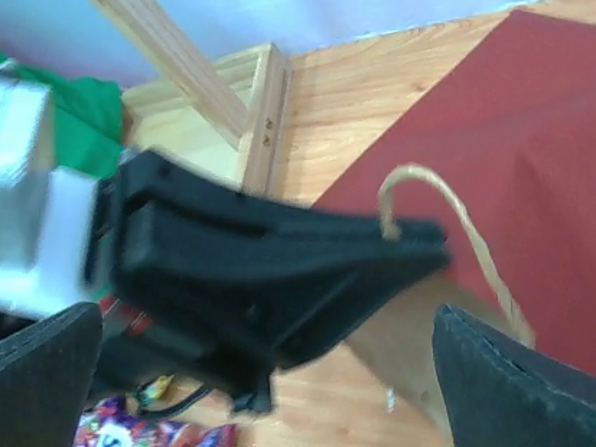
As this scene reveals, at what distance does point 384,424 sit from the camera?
17.46 inches

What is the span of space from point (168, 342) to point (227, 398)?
0.157 ft

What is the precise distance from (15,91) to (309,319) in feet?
0.435

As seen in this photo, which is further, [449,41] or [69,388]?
[449,41]

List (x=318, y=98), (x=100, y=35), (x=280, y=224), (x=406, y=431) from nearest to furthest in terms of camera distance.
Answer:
(x=280, y=224) < (x=406, y=431) < (x=318, y=98) < (x=100, y=35)

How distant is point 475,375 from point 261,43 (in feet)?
2.170

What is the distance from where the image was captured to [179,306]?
0.617 feet

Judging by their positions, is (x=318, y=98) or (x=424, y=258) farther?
(x=318, y=98)

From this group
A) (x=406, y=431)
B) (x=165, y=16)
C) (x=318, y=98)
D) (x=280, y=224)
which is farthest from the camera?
(x=318, y=98)

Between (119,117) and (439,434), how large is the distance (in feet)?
1.959

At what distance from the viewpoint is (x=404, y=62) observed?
624 mm

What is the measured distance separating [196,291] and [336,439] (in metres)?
0.315

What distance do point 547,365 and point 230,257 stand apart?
115mm

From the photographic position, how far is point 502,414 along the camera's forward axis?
4.00 inches

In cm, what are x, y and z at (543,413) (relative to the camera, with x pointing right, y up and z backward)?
(3.8, -2.9, -8.5)

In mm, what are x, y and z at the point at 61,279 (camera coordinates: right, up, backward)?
(-76, -18, -178)

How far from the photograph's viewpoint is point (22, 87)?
0.525 feet

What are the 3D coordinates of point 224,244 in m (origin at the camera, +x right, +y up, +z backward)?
(-0.025, -0.007, -0.193)

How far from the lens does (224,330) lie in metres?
0.202

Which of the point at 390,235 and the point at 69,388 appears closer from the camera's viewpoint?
the point at 69,388

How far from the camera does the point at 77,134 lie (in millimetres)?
734

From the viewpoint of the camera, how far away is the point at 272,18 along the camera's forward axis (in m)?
0.677

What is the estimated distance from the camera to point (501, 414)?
0.102 meters
